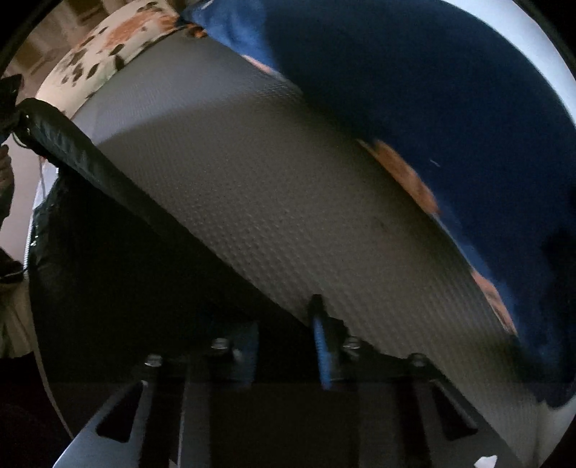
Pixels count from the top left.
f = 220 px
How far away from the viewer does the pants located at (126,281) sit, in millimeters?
153 mm.
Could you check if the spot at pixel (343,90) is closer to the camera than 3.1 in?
No
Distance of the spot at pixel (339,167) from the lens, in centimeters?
Approximately 15.0 cm.
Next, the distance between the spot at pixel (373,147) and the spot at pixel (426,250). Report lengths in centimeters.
Approximately 7.7 cm.
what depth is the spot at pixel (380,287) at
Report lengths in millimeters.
Depth: 127 mm.
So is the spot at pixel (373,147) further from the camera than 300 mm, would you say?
No
